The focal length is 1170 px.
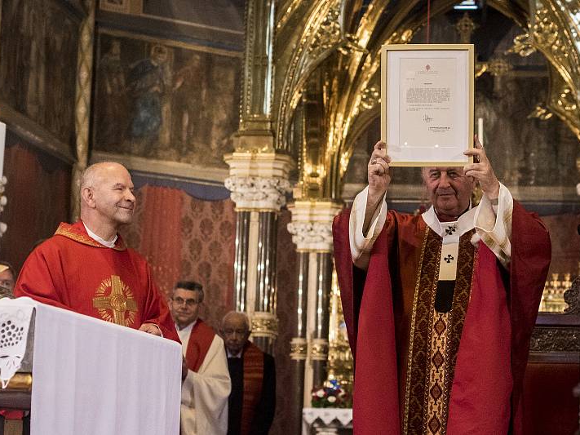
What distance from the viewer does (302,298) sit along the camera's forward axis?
51.0 ft

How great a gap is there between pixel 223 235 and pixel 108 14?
11.6 feet

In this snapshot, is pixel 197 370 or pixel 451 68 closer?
pixel 451 68

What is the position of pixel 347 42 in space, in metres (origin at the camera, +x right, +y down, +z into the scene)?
(0.62, -1.90, 12.71)

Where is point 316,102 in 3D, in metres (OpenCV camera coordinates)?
(0.35, -1.55, 15.77)

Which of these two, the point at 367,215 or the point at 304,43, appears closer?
the point at 367,215

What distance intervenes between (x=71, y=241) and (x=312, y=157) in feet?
34.3

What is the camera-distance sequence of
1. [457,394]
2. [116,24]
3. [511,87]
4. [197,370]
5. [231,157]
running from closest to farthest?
[457,394] < [197,370] < [231,157] < [116,24] < [511,87]

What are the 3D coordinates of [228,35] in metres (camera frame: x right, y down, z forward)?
(-0.88, -2.57, 16.54)

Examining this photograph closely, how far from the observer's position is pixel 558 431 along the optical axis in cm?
845

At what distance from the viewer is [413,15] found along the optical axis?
1627 cm

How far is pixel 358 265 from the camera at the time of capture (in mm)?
5461

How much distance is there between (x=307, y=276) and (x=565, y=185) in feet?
16.2

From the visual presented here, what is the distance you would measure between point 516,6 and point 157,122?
5088mm

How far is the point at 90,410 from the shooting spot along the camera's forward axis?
4024 mm

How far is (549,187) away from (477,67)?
10.0 ft

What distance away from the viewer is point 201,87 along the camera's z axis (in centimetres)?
1650

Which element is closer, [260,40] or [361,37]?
[260,40]

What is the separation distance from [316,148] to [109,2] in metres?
3.39

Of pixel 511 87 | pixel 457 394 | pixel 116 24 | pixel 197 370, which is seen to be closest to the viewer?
pixel 457 394

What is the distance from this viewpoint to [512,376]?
17.3ft

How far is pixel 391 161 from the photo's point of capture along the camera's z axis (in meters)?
5.22

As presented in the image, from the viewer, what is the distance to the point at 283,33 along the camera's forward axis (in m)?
12.7
